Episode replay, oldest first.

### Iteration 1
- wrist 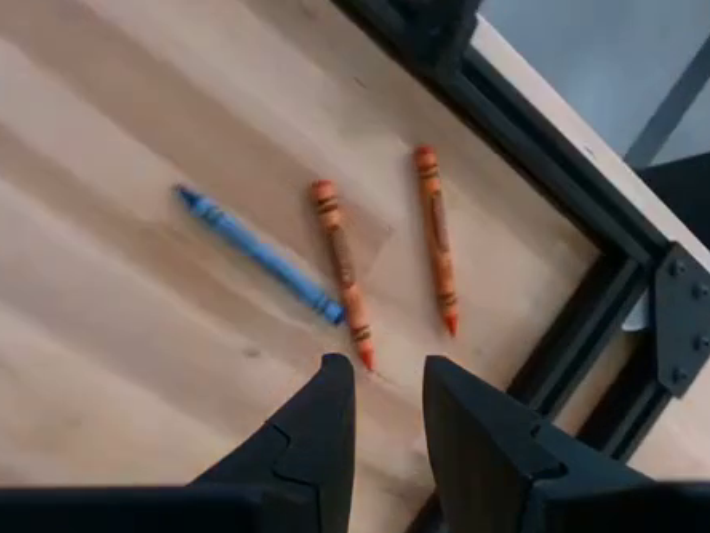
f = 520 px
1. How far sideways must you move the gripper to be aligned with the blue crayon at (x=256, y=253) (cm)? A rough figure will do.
5 left

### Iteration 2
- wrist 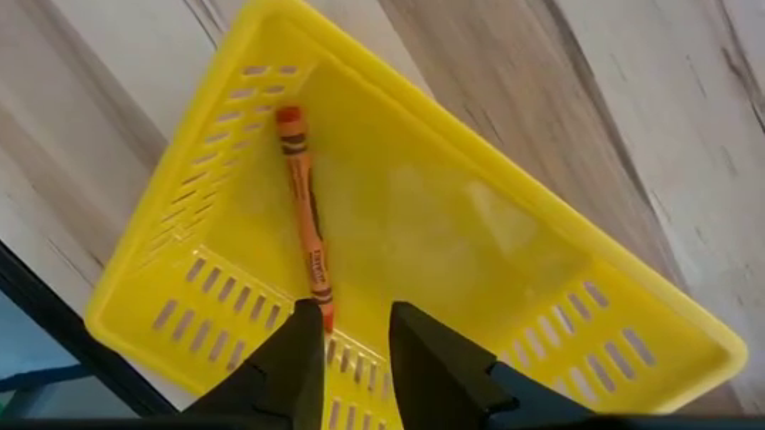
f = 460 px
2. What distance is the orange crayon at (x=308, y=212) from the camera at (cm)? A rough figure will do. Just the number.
17
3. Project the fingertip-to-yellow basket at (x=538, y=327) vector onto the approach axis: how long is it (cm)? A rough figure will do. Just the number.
6

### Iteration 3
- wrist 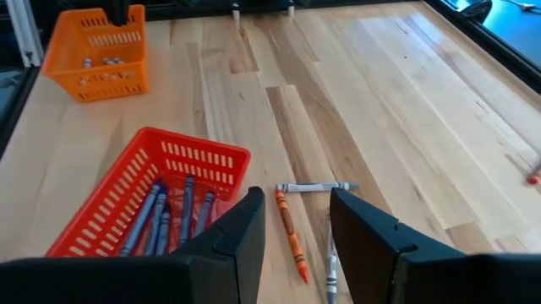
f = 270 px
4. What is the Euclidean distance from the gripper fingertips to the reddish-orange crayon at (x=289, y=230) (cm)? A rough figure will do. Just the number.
16
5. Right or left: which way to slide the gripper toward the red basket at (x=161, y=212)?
left
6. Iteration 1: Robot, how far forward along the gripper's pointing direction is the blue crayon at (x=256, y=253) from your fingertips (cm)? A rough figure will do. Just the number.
12
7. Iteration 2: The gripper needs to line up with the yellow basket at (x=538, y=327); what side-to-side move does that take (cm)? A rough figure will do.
7 right
